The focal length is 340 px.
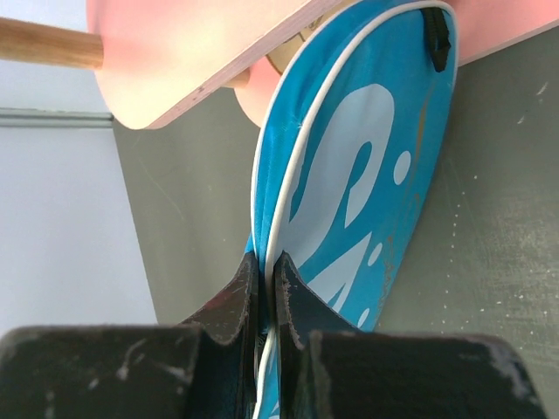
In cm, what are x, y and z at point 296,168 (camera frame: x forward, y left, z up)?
(12.4, -0.6, 1.6)

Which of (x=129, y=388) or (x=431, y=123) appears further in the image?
(x=431, y=123)

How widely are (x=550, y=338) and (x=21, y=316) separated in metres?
0.844

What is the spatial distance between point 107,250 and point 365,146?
785mm

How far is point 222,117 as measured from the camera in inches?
19.84

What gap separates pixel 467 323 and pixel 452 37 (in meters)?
0.238

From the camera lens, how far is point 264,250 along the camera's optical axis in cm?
12.5

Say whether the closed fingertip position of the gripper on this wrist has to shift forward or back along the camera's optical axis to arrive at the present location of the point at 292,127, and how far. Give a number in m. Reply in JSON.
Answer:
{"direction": "back", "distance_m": 0.027}

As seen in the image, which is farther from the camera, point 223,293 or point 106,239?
point 106,239

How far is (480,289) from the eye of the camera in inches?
11.45

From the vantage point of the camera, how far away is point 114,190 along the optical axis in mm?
837

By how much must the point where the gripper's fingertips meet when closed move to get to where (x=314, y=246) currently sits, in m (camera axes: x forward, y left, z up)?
(0.013, -0.020, 0.004)

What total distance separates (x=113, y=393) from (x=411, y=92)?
19.8 centimetres

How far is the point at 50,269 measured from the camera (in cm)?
72.1

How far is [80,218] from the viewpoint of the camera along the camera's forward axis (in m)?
0.776

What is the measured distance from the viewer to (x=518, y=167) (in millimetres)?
258

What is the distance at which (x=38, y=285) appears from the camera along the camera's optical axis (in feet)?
2.307

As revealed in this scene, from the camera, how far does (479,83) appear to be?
0.267 metres

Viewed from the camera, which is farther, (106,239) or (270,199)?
(106,239)

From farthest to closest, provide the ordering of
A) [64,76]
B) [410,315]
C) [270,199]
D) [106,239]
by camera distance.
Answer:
[106,239] > [64,76] > [410,315] > [270,199]

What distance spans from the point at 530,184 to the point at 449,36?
0.454ft

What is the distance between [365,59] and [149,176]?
0.642 m

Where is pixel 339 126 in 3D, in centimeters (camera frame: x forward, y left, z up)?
(14.3, -2.5, 3.6)

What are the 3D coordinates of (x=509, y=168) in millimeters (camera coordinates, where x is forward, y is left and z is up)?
(262, -178, 34)

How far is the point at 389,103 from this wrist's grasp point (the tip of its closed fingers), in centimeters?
9.8

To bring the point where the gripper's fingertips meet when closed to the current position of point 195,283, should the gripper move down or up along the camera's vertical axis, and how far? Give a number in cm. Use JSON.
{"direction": "down", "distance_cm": 11.3}

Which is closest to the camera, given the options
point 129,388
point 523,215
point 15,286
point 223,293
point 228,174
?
point 129,388
